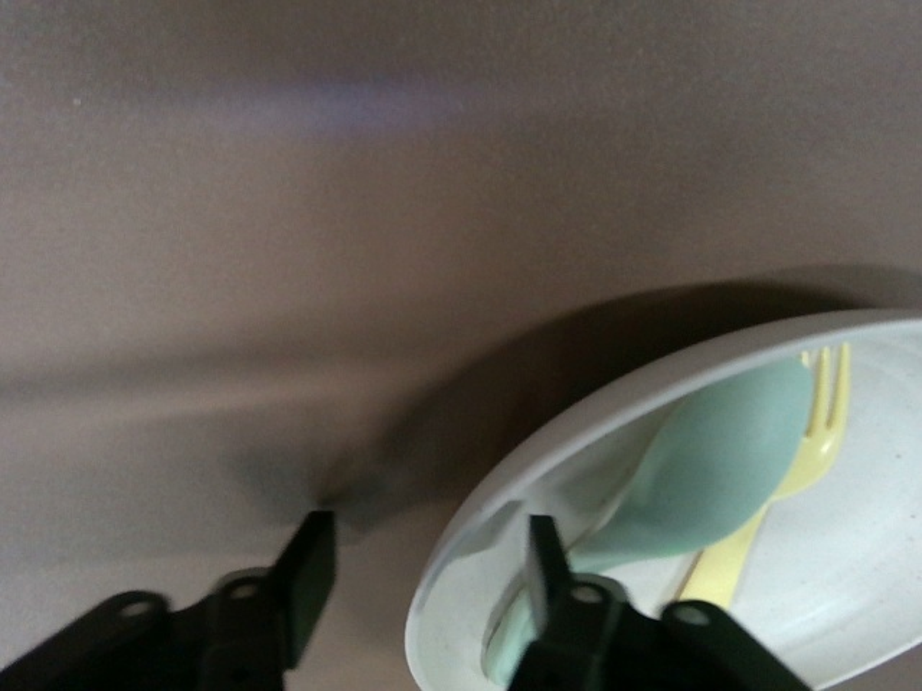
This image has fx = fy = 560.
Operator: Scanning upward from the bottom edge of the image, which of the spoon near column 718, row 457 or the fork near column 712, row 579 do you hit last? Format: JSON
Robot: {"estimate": "the spoon"}
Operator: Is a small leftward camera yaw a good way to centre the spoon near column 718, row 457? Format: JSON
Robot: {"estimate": "no"}
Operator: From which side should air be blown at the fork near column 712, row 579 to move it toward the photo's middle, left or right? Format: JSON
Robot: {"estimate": "right"}
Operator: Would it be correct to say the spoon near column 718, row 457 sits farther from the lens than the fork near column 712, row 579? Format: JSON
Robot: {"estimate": "no"}
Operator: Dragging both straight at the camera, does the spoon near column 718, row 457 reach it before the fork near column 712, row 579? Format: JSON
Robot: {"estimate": "yes"}
